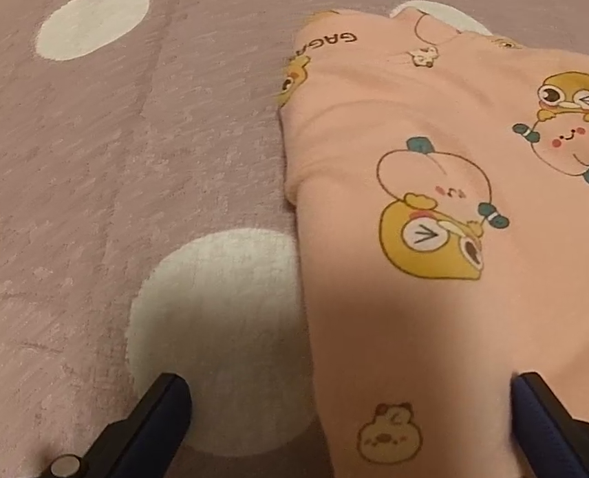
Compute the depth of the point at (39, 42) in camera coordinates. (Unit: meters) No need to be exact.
Looks like 0.18 meters.
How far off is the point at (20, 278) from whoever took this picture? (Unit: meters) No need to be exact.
Roughly 0.12 meters.
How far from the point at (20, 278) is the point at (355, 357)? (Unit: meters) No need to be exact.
Just about 0.11 meters.
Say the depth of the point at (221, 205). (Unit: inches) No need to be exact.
I'd say 6 inches.
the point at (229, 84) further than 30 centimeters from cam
no
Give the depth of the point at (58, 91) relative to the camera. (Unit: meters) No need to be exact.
The depth is 0.16 meters.
